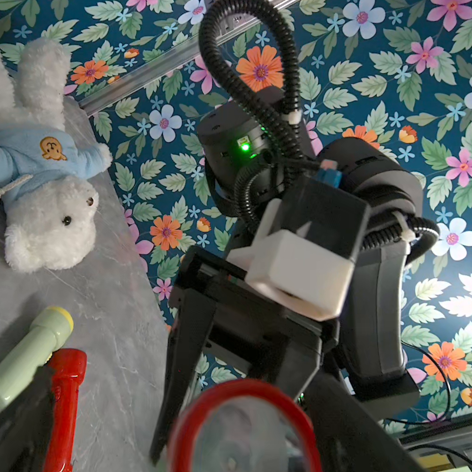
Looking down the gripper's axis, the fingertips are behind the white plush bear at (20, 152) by 0.31 m.
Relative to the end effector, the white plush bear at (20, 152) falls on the left.
